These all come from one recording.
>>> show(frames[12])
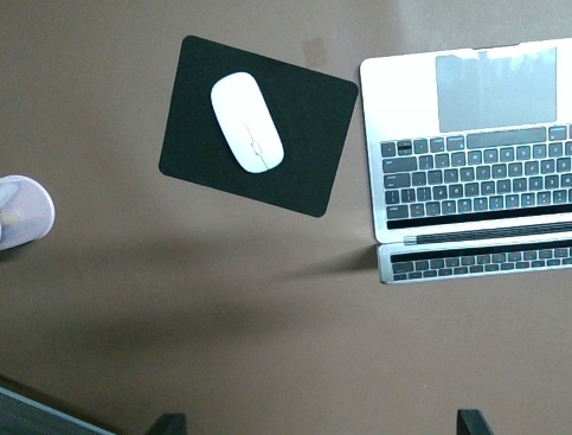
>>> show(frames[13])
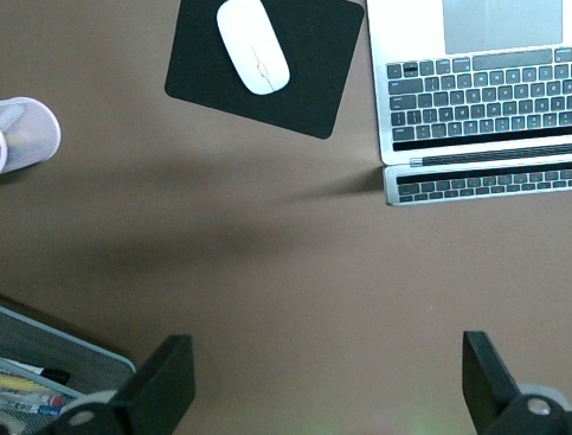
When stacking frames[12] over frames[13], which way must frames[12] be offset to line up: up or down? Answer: up
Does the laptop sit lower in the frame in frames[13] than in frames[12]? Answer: no
